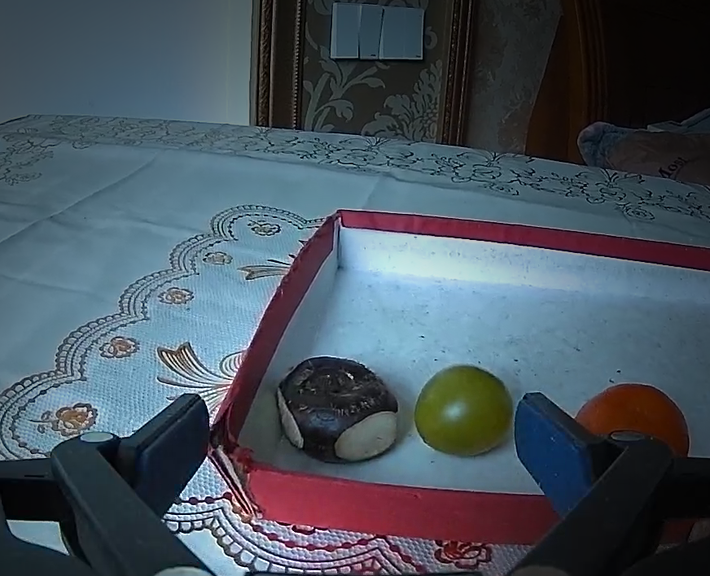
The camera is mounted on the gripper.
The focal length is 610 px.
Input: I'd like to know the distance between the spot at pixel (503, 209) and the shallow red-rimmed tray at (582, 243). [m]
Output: The shallow red-rimmed tray at (582, 243) lies at a distance from the spot at pixel (503, 209) of about 0.137 metres.
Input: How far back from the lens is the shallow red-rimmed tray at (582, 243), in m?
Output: The range from the camera to the shallow red-rimmed tray at (582, 243) is 0.327 metres.
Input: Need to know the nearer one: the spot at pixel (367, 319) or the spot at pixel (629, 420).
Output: In the depth comparison of the spot at pixel (367, 319) and the spot at pixel (629, 420), the closer one is the spot at pixel (629, 420).
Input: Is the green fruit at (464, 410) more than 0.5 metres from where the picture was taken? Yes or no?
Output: No
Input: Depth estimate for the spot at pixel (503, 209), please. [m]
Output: The estimated depth of the spot at pixel (503, 209) from the camera is 0.459 metres.
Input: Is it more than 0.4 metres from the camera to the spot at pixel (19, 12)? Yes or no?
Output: Yes
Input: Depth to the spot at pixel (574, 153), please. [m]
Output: From the viewpoint of this photo, the spot at pixel (574, 153) is 1.166 metres away.
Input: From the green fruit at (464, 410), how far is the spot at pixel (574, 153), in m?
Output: The 3D distance between the green fruit at (464, 410) and the spot at pixel (574, 153) comes to 1.090 metres.
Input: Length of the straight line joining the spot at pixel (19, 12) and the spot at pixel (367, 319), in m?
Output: The distance from the spot at pixel (19, 12) to the spot at pixel (367, 319) is 0.742 metres.
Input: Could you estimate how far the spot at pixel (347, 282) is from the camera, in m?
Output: The z-distance from the camera to the spot at pixel (347, 282) is 0.330 metres.
